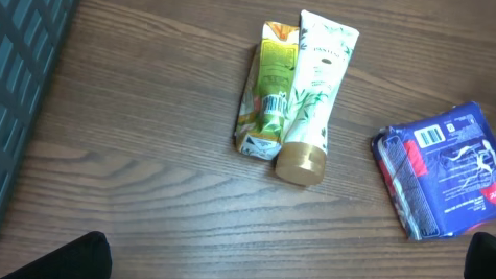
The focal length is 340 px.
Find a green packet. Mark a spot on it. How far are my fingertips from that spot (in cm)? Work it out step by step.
Where the fingertips would meet: at (278, 251), depth ~ 9.5 cm
Green packet: at (263, 109), depth ~ 31.1 cm
Forward = object depth - fingertip depth = 31.1 - 9.5 = 21.6 cm
Right of the fingertips ~ -1.6 cm
Down from the fingertips ~ -5.4 cm
Distance = sqrt(forward**2 + right**2 + down**2) = sqrt(21.6**2 + (-1.6)**2 + (-5.4)**2) = 22.3 cm
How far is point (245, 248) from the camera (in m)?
0.327
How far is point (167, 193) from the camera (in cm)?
32.2
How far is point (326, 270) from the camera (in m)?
0.341
